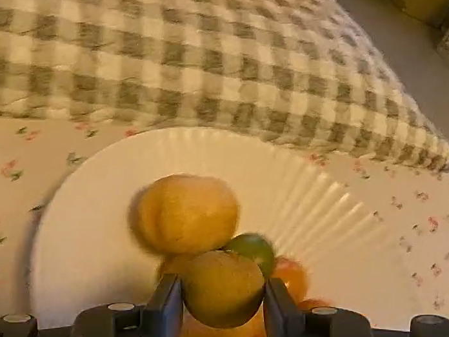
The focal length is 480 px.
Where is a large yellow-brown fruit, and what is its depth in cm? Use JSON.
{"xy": [184, 214], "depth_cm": 22.3}
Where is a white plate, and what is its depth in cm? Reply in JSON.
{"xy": [87, 258], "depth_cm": 22.0}
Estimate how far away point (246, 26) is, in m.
0.37
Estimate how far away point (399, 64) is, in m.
1.65
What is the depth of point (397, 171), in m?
0.43
